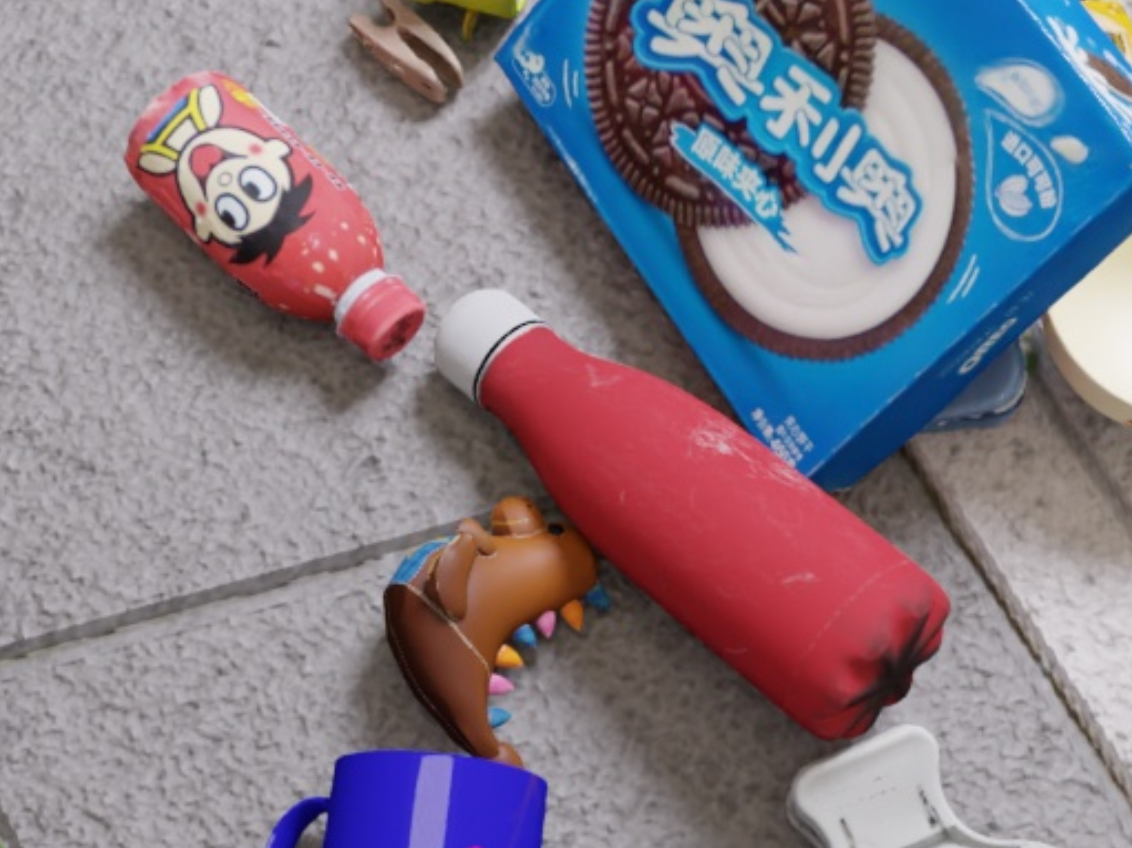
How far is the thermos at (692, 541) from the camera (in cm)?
78.7
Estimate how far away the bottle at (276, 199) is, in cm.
83.6
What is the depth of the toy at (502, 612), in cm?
78.8
